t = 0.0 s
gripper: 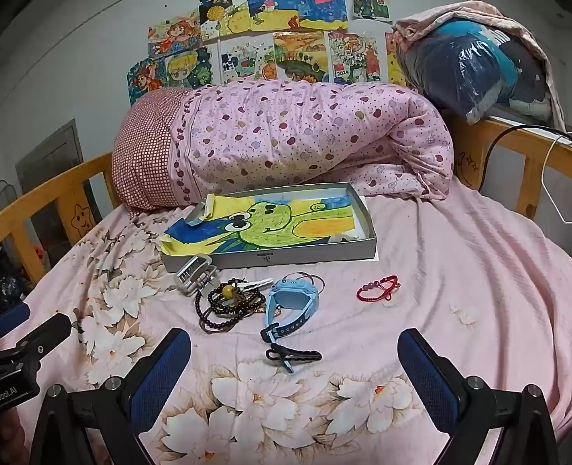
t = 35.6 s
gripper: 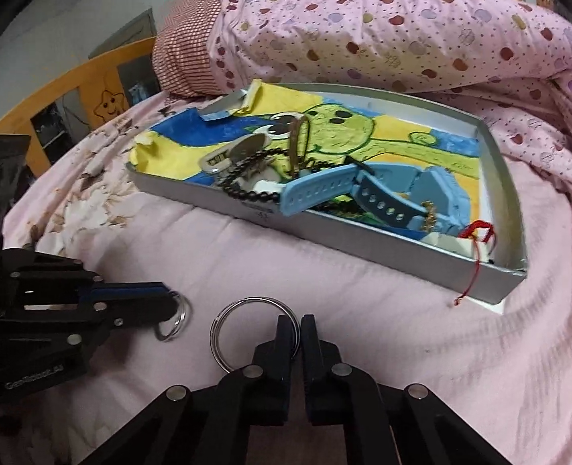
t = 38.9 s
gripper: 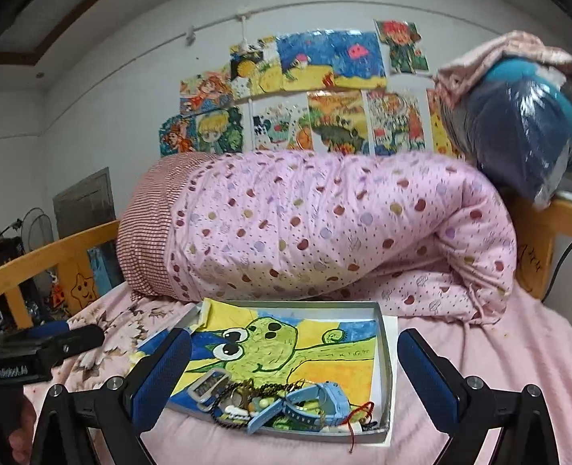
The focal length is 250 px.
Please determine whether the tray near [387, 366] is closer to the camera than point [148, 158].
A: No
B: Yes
B
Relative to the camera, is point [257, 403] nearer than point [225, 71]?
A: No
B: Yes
B
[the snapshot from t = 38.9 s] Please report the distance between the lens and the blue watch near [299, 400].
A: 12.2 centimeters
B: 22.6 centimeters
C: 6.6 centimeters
B
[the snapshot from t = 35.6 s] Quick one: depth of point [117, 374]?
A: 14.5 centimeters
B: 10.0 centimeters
B
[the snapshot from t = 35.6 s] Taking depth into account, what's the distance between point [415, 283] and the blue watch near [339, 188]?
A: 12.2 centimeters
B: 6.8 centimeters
B
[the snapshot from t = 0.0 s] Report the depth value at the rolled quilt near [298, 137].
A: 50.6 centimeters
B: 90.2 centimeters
A
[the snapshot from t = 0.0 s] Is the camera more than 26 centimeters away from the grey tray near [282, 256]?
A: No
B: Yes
B
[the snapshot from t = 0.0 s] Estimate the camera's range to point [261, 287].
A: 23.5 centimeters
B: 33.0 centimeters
B
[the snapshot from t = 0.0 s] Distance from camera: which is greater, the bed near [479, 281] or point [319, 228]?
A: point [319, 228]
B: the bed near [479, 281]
A
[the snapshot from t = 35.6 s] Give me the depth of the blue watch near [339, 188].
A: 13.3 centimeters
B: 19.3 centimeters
A
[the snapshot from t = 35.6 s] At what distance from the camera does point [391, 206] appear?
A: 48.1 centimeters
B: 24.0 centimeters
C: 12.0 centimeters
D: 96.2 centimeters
C
